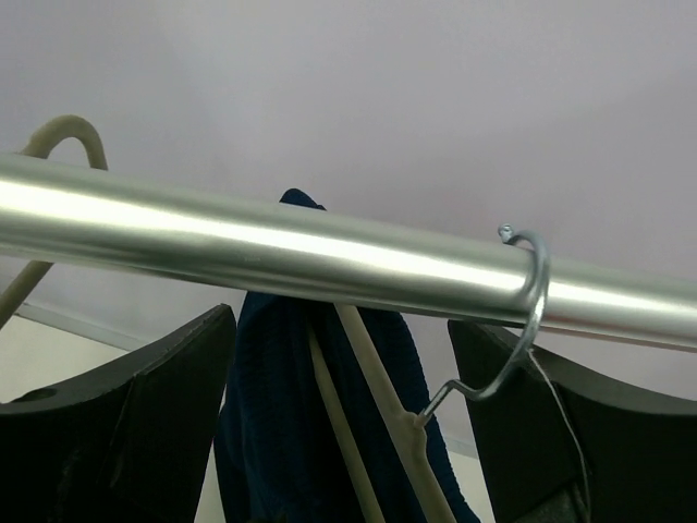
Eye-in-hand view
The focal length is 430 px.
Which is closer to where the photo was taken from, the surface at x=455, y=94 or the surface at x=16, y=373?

surface at x=455, y=94

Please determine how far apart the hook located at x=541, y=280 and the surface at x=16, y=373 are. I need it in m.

0.69

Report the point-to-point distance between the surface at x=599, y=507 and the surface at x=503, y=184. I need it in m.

0.34

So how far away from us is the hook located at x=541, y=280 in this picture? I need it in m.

0.09

